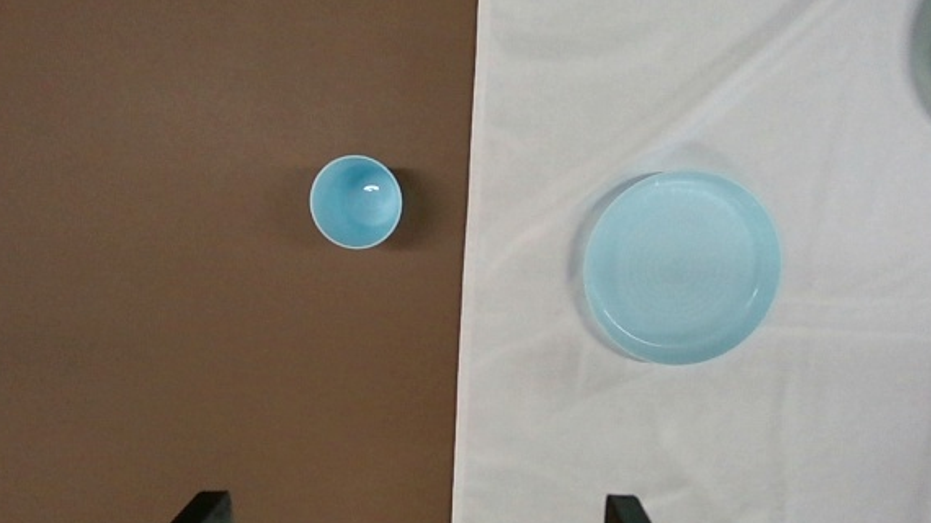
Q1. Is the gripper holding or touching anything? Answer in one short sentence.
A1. No, the gripper is not holding or touching anything.

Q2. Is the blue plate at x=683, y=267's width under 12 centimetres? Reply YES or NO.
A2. NO

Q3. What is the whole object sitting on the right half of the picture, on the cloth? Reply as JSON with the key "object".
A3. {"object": "plate"}

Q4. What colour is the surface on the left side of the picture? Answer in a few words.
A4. Brown

